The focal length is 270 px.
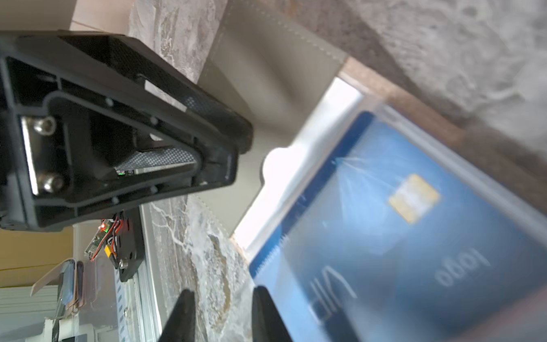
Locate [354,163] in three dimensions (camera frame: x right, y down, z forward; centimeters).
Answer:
(2.6, -0.3, 9.8)

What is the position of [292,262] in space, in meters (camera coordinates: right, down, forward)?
(0.006, 0.034, 0.115)

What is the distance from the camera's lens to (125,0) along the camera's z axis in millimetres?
430

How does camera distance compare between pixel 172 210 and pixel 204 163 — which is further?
pixel 172 210

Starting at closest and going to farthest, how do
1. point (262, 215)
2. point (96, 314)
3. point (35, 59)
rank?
1. point (35, 59)
2. point (262, 215)
3. point (96, 314)

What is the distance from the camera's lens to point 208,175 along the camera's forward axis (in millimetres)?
98

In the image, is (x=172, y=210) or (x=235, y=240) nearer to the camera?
(x=235, y=240)

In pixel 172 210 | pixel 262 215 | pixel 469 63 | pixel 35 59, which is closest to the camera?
pixel 35 59

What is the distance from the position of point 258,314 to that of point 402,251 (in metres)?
0.045

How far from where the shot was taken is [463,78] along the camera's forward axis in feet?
0.294

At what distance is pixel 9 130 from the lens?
0.248 ft

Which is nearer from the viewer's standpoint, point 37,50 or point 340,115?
point 37,50

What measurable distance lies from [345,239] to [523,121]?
0.054 metres

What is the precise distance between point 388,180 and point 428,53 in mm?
41

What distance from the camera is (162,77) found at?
11.5cm

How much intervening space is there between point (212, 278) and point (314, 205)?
0.348 ft

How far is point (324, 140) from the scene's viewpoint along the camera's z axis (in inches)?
4.19

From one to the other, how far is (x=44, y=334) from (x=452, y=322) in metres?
1.072

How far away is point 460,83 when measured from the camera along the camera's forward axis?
90mm

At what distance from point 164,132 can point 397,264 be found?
81 mm

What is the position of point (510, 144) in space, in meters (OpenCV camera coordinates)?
(0.060, -0.007, 0.083)

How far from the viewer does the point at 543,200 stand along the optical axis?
0.077 m

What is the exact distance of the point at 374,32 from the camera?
0.108 m
